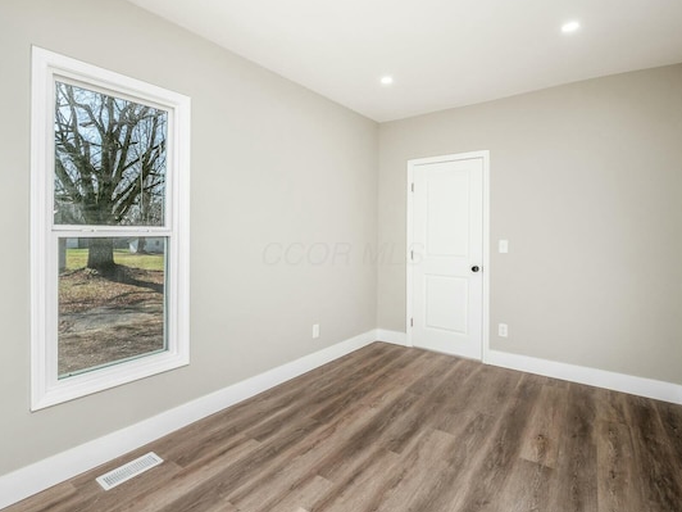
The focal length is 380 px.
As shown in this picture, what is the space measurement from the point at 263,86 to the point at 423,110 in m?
1.83

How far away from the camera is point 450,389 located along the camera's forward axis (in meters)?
3.20

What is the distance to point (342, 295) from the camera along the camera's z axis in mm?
4035

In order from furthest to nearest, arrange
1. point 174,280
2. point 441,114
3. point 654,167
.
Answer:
point 441,114, point 654,167, point 174,280

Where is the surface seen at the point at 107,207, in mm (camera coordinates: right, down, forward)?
(-1369, -286, 2223)

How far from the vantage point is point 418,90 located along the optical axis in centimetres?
349

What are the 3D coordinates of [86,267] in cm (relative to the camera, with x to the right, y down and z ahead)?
(-143, 6, 214)

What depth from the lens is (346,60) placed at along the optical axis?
296cm

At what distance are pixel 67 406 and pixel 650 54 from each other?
4406 millimetres

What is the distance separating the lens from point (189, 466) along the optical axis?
212 centimetres

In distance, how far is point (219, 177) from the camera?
2735 mm

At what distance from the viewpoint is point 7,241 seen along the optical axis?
5.90 feet

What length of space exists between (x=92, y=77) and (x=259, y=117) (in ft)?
3.92

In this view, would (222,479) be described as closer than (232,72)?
Yes

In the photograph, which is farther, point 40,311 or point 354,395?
point 354,395

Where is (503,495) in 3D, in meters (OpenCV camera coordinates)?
(0.81, 1.19, 1.90)

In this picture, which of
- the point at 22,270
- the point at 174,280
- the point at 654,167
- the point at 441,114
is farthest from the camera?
the point at 441,114

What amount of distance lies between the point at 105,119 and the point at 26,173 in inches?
21.8

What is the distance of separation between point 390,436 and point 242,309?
1.40 metres

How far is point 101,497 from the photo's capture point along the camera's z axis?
1.88 m

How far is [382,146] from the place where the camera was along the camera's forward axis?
4518 mm

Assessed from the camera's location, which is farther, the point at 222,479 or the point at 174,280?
the point at 174,280

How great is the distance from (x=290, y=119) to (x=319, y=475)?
2.71 metres
